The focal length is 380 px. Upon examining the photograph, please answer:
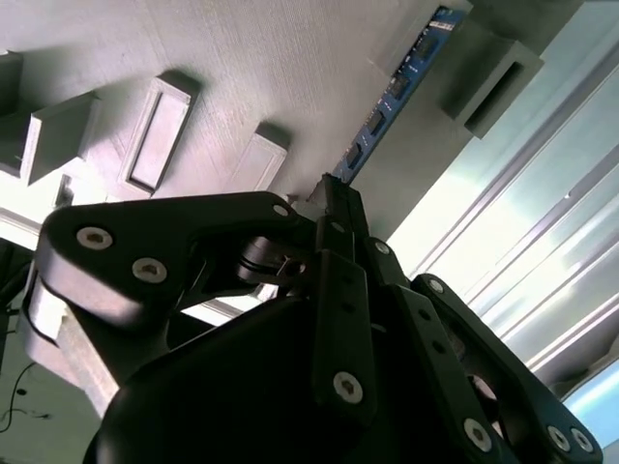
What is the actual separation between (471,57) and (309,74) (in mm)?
69

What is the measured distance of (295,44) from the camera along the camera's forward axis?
162mm

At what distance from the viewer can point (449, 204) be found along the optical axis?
20.5 centimetres

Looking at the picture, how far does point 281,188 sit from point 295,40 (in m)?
0.070

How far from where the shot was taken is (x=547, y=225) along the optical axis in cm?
21.1

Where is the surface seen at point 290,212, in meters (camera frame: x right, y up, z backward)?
(-0.006, 0.005, -0.123)

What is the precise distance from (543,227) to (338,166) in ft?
0.408

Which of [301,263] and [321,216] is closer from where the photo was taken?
[301,263]

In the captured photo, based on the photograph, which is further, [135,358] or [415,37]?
[415,37]

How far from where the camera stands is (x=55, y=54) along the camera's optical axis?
0.166 metres

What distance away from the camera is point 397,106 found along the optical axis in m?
0.150

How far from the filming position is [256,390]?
2.60 inches

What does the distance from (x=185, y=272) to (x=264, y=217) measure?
34 millimetres

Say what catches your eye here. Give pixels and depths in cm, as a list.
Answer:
- grey holder (174, 116): 16.9 cm

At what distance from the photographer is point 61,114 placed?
0.154m

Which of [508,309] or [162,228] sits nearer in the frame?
[162,228]

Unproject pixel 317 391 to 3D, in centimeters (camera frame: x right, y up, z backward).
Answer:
(0.2, -2.7, -6.3)

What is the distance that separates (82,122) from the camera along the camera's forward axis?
174 mm
